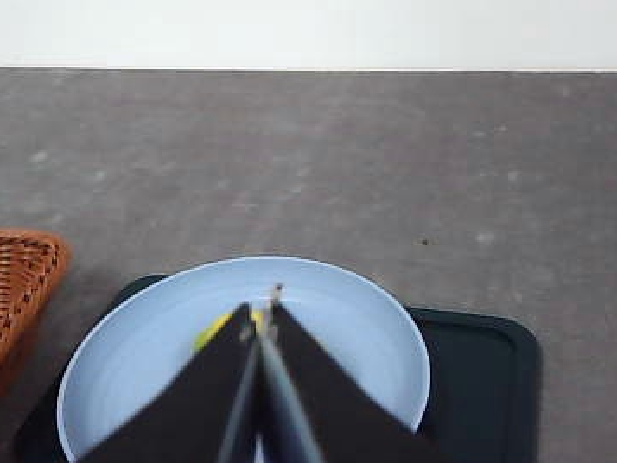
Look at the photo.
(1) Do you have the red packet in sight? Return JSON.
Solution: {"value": false}
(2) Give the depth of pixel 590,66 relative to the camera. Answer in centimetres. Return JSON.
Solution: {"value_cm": 73.4}
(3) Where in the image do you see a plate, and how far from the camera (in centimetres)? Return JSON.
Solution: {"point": [125, 375], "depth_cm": 44.5}
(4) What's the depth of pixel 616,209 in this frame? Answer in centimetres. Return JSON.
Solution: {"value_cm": 55.9}
